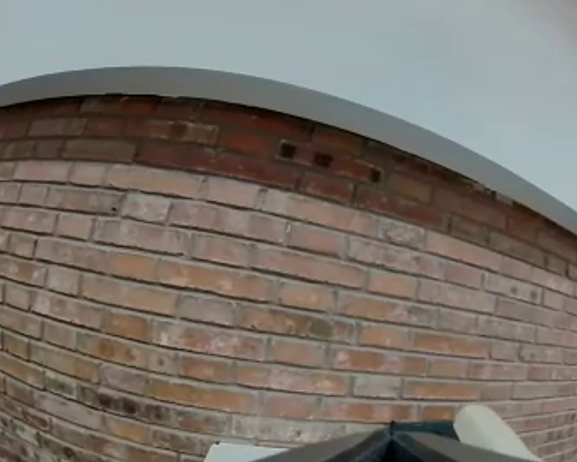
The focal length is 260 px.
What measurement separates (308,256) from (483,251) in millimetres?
445

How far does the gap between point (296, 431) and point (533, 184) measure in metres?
0.784

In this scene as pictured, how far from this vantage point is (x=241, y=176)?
1.936 feet

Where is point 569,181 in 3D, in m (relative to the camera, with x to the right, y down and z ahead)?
(0.681, -0.191, 0.428)

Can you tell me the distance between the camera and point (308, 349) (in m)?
0.505

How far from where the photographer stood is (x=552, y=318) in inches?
18.90

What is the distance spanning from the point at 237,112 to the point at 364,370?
2.098 feet

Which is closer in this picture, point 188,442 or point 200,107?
point 188,442

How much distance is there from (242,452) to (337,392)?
9.54 inches

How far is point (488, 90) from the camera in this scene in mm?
473

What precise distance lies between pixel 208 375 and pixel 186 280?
0.196 metres

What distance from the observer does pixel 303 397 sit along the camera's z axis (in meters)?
0.483

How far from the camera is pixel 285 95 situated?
0.504 m

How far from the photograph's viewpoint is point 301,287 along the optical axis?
533mm

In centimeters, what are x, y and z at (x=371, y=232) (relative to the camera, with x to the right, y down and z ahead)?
(17.7, -0.1, 55.4)

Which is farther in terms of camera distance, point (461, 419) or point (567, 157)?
point (567, 157)

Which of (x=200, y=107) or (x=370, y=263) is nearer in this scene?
(x=370, y=263)

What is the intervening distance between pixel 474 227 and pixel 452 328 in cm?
27.3

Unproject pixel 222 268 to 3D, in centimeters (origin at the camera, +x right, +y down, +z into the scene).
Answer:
(-13.4, 7.2, 54.9)

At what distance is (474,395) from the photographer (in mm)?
450

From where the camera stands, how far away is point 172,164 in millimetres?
604
